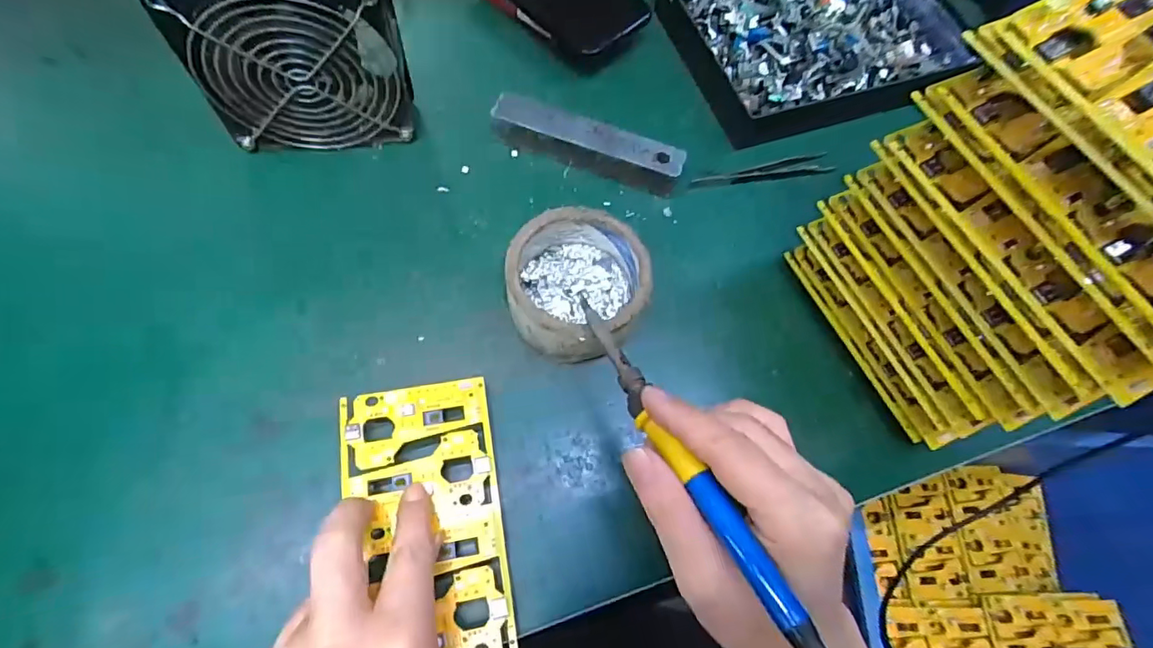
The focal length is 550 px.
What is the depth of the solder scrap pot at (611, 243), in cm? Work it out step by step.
Opposite edges: (578, 206), (578, 363)
Real size parallel to the image plane ≈ 9.7 cm
Size in pixels = 363 - 206 = 157 px
Depth = focal length × real size / size in pixels = 550 × 9.7 / 157 = 34.0 cm
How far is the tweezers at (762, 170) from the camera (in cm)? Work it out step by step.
Opposite edges: (690, 186), (831, 166)
Real size parallel to the image plane ≈ 10.8 cm
Size in pixels = √((831 - 690)² + (186 - 166)²) = 142 px
Depth = focal length × real size / size in pixels = 550 × 10.8 / 142 = 41.8 cm
